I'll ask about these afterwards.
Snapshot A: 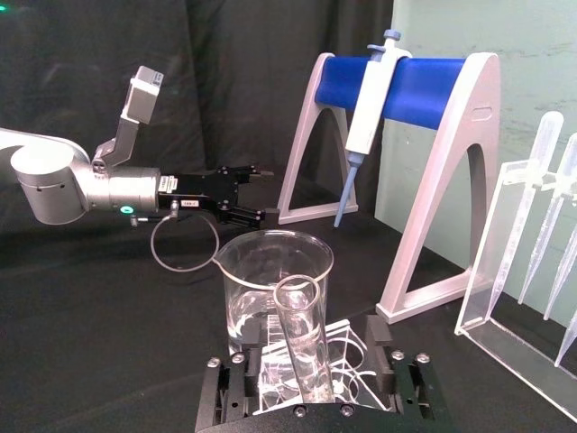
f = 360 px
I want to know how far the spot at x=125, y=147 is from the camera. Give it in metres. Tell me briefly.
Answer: About 0.38 m from the camera.
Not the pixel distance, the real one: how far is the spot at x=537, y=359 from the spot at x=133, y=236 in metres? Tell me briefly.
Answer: Around 0.55 m.
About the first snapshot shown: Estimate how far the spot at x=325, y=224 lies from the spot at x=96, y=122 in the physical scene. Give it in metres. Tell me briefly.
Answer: Looks like 0.53 m.
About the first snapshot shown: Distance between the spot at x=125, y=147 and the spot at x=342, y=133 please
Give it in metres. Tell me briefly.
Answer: I'd say 0.35 m.
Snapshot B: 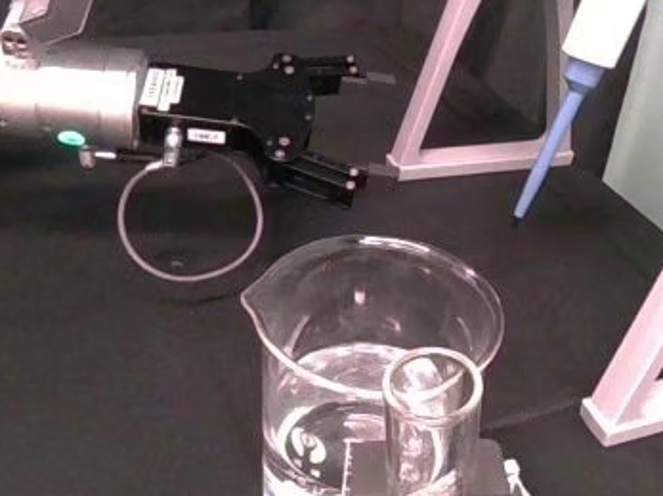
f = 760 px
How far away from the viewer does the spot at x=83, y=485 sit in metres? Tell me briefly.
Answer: Estimated at 0.35 m.
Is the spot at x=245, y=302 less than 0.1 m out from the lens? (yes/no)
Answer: No
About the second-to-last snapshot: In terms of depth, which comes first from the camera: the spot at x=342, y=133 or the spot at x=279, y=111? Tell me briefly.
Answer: The spot at x=342, y=133 sits closer.
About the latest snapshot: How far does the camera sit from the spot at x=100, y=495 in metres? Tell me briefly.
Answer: Somewhere near 0.35 m.
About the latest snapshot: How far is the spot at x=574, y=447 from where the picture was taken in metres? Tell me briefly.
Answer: That's 0.39 m.
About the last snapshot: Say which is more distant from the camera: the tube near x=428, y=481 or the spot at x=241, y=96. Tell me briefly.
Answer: The spot at x=241, y=96 is further.
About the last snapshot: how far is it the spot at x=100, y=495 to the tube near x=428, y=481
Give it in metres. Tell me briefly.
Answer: roughly 0.25 m
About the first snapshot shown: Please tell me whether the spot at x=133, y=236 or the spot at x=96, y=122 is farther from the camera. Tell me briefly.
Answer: Farther: the spot at x=96, y=122
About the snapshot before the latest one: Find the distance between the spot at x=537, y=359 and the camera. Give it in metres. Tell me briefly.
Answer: About 0.34 m from the camera.
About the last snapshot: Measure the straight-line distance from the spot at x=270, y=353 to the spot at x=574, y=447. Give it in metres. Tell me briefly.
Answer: Around 0.21 m, point to point.
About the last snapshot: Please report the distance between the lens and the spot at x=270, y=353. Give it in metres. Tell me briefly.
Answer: 0.26 m.
